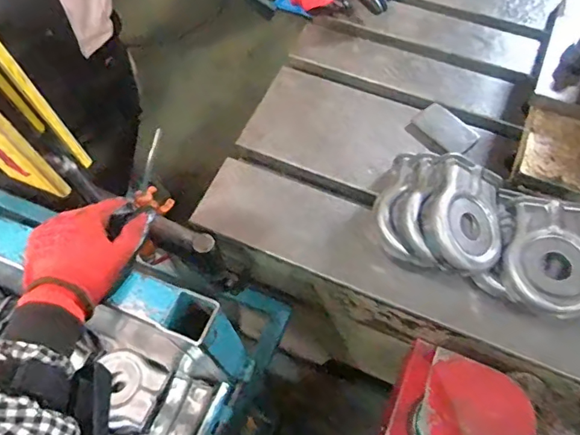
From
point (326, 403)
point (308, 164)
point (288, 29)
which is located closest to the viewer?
point (308, 164)

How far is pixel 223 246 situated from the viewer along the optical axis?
655mm

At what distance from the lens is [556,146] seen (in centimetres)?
59.1

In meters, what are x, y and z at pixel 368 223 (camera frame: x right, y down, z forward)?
(0.099, 0.007, 0.597)

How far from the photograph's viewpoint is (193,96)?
5.382ft

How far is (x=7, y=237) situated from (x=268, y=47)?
1811 mm

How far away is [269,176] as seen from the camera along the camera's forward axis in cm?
62.3

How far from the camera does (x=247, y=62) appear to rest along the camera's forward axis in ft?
7.04

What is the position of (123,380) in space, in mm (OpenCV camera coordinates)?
(-250, 245, 729)

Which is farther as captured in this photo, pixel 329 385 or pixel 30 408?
pixel 329 385

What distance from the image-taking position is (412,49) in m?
0.73

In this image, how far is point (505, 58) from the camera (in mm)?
706

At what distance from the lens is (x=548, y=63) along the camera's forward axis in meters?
0.62

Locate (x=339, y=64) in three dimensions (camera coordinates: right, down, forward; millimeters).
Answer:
(77, -234, 719)

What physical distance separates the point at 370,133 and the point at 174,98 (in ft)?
3.70

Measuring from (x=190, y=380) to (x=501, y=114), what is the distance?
1.905 ft

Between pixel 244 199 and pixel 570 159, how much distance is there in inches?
16.19

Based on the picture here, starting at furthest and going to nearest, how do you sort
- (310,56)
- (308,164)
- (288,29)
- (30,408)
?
(288,29)
(310,56)
(308,164)
(30,408)

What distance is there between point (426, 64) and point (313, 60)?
0.559 feet

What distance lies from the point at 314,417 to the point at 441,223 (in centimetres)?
93.4

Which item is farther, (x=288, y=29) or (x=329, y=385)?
(x=288, y=29)

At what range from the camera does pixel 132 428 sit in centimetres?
69.8

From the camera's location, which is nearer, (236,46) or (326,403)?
(326,403)
